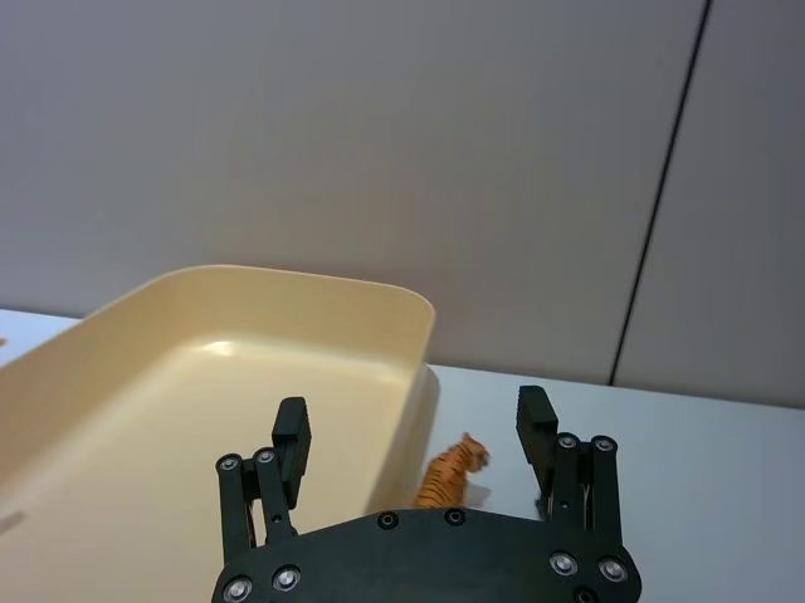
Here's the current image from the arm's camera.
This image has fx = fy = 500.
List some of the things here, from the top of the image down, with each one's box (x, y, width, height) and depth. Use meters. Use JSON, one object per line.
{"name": "beige plastic bin", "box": [0, 266, 434, 337], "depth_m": 0.375}
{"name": "orange tiger figurine", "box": [414, 432, 75, 77], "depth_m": 0.270}

